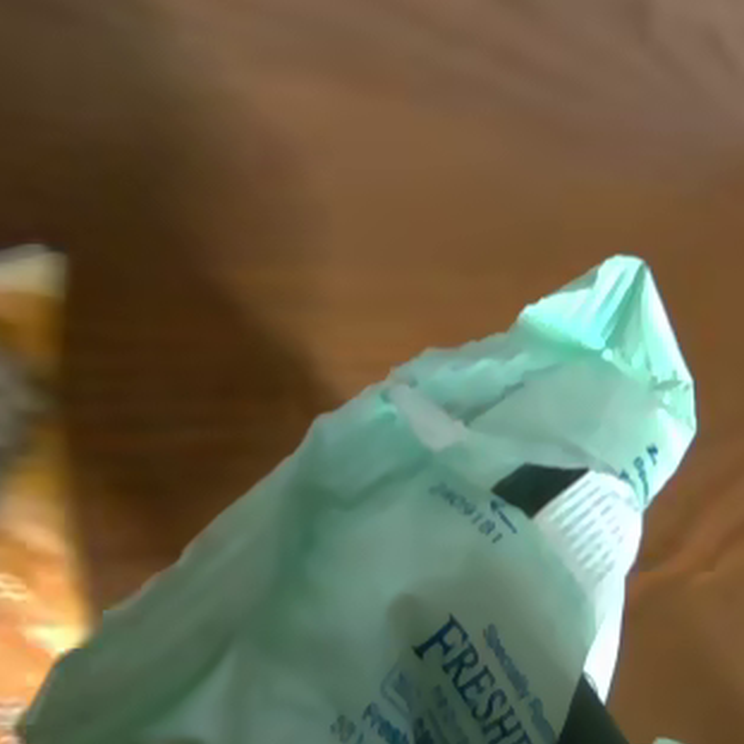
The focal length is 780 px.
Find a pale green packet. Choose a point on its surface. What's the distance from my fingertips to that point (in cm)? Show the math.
Where the fingertips would meet: at (407, 666), depth ≈ 9.5 cm
Pale green packet: at (326, 678), depth ≈ 6.5 cm
Ahead = object depth - fingertip depth = 6.5 - 9.5 = -3.0 cm
Right of the fingertips ≈ -0.7 cm
Down from the fingertips ≈ -0.9 cm
Distance = √(ahead² + right² + down²) = √((-3.0)² + (-0.7)² + (-0.9)²) = 3.2 cm
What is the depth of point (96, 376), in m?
0.188
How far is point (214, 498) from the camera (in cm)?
20.2
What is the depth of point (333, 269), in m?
0.238
